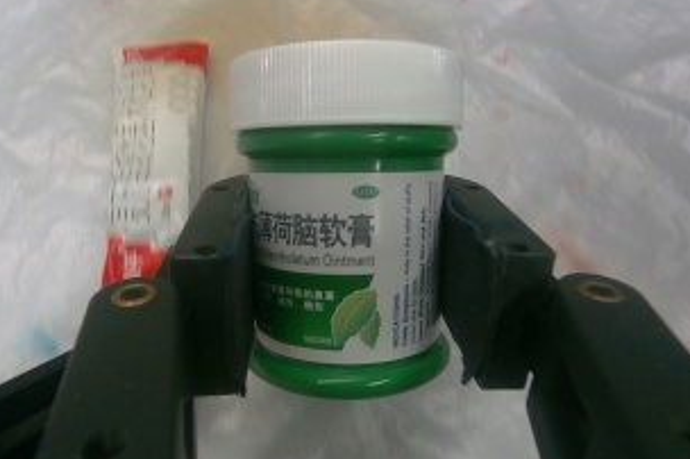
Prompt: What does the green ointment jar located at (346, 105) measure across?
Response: 3.4 cm

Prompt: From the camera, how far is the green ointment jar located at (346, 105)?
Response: 8.0 cm

